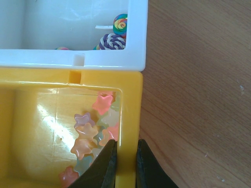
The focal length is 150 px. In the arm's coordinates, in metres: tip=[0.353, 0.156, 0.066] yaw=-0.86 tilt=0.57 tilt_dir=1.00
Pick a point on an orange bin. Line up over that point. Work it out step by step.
Orange bin: at (130, 109)
Going straight down, the gripper lands at: (127, 148)
Error right in the picture ≈ 0.005 m
Error up in the picture ≈ 0.024 m
Picture right, in the arm's axes = (cos(yaw), sin(yaw)) = (cos(-0.86), sin(-0.86)) = (0.652, -0.758)
Picture up, in the arm's axes = (-sin(yaw), cos(yaw)) = (0.758, 0.652)
Move = error right · picture right + error up · picture up = 0.005 · (0.652, -0.758) + 0.024 · (0.758, 0.652) = (0.021, 0.012) m
Goal = tip + move = (0.353, 0.156) + (0.021, 0.012) = (0.374, 0.168) m
Length of the move = √(0.021² + 0.012²) = 0.024 m
Lined up before the move (within 0.02 m)? 0.024 ≥ 0.02, so no
